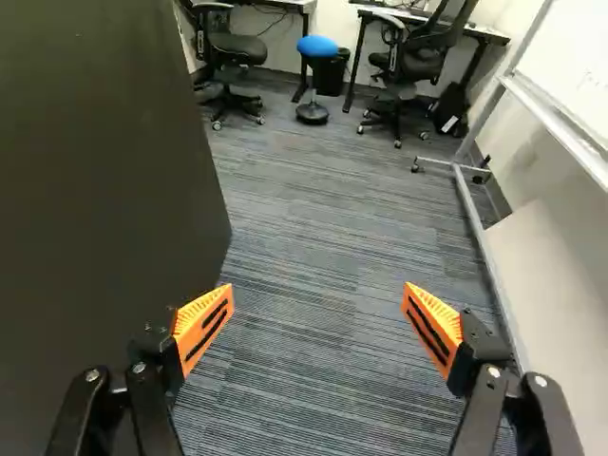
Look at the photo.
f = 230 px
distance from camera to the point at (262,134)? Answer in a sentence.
The camera is 1.93 m from the point at (262,134).
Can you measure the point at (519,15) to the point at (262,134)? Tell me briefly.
Best guess: 2.28 m.
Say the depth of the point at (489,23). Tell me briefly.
About 2.07 m.
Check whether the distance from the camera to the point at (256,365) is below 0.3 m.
no
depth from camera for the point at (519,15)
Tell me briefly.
Depth: 1.71 m.
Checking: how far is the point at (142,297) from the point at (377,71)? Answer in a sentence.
My estimate is 3.03 m.
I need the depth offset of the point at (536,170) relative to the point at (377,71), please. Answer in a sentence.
Depth difference is -1.23 m.
